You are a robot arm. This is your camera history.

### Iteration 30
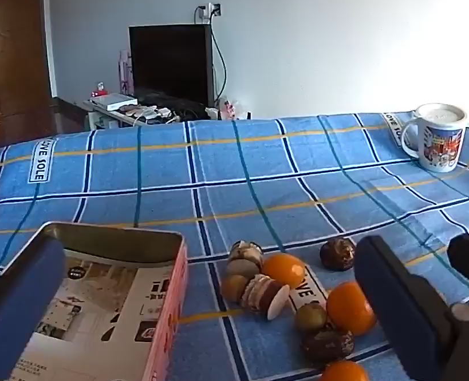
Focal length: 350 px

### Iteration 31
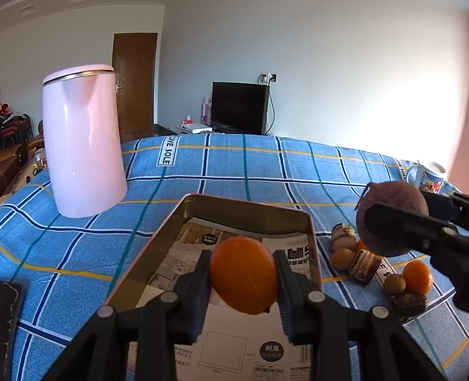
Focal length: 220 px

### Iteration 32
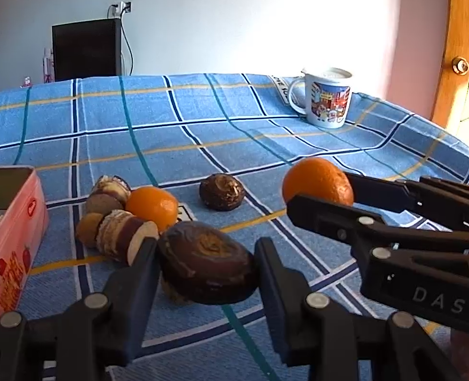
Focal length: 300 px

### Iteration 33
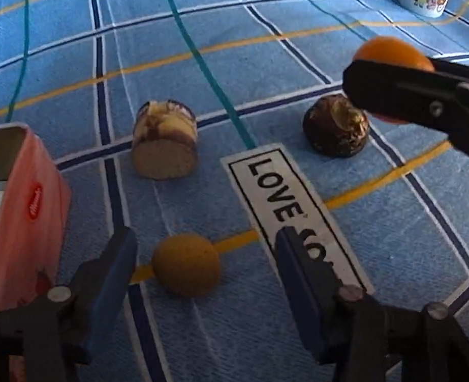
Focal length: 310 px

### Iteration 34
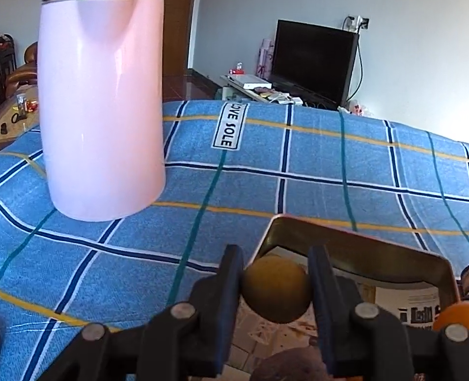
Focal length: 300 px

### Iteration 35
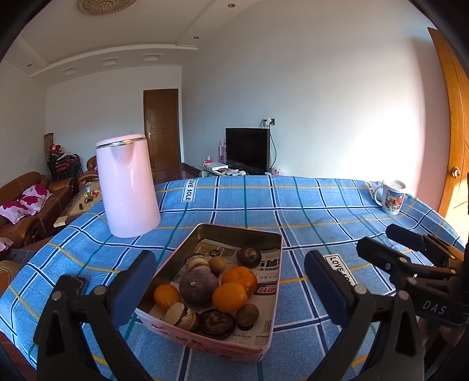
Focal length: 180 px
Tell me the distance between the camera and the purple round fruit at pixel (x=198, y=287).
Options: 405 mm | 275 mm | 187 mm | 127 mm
187 mm
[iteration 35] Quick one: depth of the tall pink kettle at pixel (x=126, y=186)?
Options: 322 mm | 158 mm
322 mm
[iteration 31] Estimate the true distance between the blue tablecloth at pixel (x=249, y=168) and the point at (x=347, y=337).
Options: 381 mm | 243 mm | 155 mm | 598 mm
381 mm
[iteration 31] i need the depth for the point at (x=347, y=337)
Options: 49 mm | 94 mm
49 mm
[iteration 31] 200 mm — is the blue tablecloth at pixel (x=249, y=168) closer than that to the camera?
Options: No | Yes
No
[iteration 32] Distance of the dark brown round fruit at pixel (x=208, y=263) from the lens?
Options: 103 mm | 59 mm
103 mm
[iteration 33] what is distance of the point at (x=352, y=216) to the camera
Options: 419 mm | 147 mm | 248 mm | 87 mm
147 mm
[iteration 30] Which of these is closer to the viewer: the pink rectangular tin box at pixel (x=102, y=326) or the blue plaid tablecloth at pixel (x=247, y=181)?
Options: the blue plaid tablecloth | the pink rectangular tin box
the pink rectangular tin box
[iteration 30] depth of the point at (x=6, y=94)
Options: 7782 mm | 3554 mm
3554 mm
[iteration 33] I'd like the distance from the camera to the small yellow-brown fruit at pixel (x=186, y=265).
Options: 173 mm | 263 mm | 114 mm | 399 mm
114 mm
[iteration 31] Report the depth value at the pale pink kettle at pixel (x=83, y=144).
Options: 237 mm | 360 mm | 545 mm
237 mm
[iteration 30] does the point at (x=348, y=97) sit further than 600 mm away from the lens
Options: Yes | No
Yes
